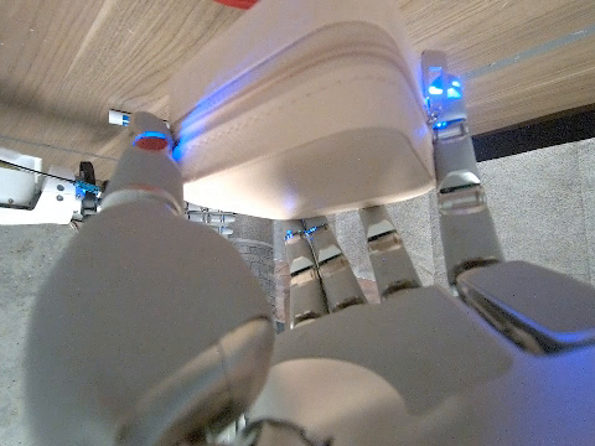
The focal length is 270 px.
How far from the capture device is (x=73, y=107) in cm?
40.0

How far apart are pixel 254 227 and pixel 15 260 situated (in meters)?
0.627

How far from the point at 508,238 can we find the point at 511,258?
3.3 cm

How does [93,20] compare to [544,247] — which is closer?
[93,20]

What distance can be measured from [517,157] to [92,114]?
2.367 ft

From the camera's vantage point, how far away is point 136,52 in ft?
0.992

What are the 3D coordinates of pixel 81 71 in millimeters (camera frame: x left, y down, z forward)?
(262, -168, 323)

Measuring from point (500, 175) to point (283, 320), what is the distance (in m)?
0.632

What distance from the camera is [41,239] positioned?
2.202 feet

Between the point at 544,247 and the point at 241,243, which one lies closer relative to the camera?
the point at 544,247

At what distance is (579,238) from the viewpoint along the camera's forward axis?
0.463 m

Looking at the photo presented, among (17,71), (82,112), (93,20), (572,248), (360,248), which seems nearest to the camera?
(93,20)

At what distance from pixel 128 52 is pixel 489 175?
0.601 metres

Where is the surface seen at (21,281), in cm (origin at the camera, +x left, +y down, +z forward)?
(68.5, 13.4, 63.2)

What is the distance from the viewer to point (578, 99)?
472 millimetres

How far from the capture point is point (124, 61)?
0.312 meters

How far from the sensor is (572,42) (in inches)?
13.30

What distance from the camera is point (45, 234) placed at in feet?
2.224

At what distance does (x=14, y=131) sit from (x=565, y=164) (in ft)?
3.077

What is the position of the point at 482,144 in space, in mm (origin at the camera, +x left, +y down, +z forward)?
(-366, -142, 580)

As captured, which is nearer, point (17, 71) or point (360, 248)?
point (17, 71)

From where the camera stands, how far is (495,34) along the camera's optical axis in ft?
1.034

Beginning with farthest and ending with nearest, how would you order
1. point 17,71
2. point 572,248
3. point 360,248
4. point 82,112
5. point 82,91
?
point 360,248, point 572,248, point 82,112, point 82,91, point 17,71
